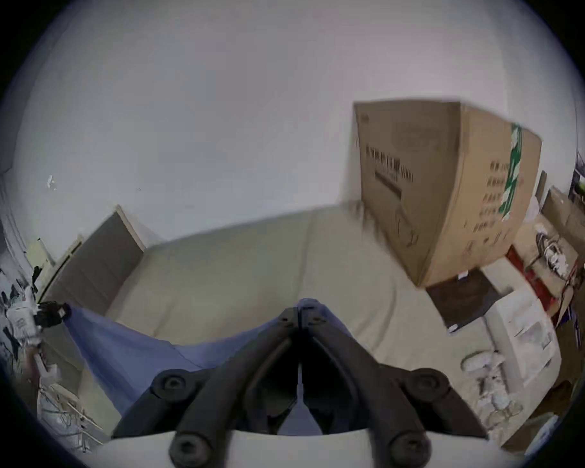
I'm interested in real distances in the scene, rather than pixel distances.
- need distance pixel (174, 245) to pixel (298, 274)
- 0.904 m
- Next, the distance between pixel (360, 340) and pixel (389, 261).
- 0.311 m
- How far off is pixel (298, 274) from whoever took this picture?
- 0.635 m
- the depth at pixel (389, 261)?
- 0.587 m
- Distance of pixel (174, 245) from the lens?
- 1.043 m
- Is the camera more than 0.2 m away from pixel (360, 340)?
- yes
